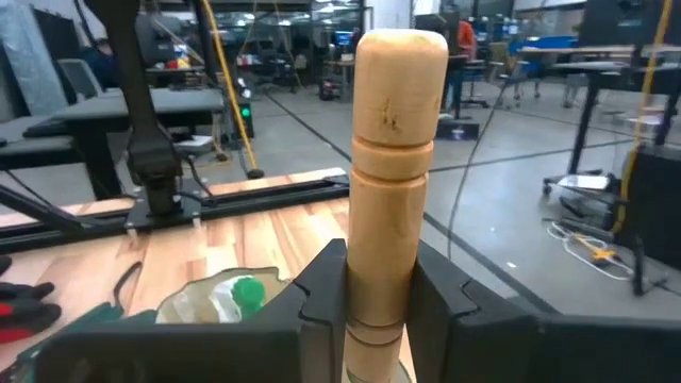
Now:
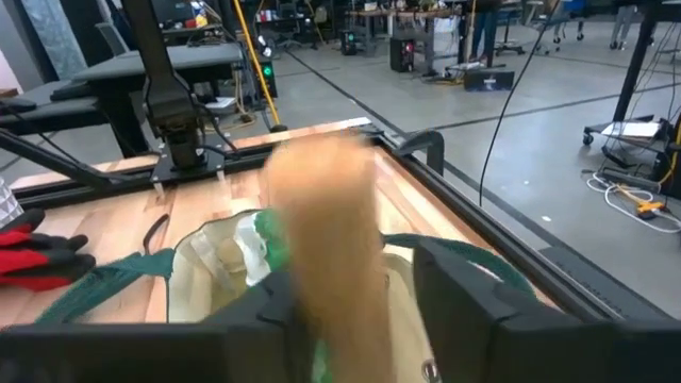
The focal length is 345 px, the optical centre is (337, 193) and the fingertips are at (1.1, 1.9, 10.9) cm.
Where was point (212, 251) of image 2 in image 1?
[192, 311]
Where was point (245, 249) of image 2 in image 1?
[220, 311]
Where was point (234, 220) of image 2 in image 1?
[213, 282]
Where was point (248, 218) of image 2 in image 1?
[226, 283]
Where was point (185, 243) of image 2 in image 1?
[168, 304]
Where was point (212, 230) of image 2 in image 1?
[192, 290]
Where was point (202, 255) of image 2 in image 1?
[183, 316]
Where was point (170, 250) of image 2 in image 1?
[152, 311]
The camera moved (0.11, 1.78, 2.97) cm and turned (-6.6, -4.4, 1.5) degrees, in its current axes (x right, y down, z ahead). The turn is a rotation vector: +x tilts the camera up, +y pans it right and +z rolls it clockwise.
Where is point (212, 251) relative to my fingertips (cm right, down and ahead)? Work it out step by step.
In image 1: (192, 311)
Lens distortion: small
Corrected for the turn = (192, 311) rotated by (6.6, 4.4, -1.5) degrees = (229, 269)
Shift in y = 269 - 251 = 18 px
Pixels from centre = 269 - 193 = 76 px
Depth = (focal length * move down - pixels from centre * move ahead) / shift = (345 * 1.78 - 76 * 2.97) / 18 = (614.1 - 225.72) / 18 = 388.38 / 18 = 21.6 cm
Right of the camera = (x - centre x) * depth / focal length = (212 - 337) * 21.6 / 345 = -7.8 cm
Down from the camera = (y - centre y) * depth / focal length = (251 - 193) * 21.6 / 345 = 3.6 cm
Offset = (right, down, depth) - fingertips = (-7.8, 3.6, 21.6) - (1.1, 1.9, 10.9) = (-8.9, 1.7, 10.7) cm
If I closed now, would that point be between the fingertips? no
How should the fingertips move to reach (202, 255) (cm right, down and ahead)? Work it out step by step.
In image 1: (183, 316)
Lens distortion: small, but the point shifts too little to triangulate reliably
Estimated depth: about 22.1 cm
Right of the camera = (x - centre x) * depth / focal length = (202 - 337) * 22.1 / 345 = -8.6 cm
Down from the camera = (y - centre y) * depth / focal length = (255 - 193) * 22.1 / 345 = 4.0 cm
Offset = (right, down, depth) - fingertips = (-8.6, 4.0, 22.1) - (1.1, 1.9, 10.9) = (-9.7, 2.1, 11.2) cm
If I closed now, would that point be between the fingertips? no
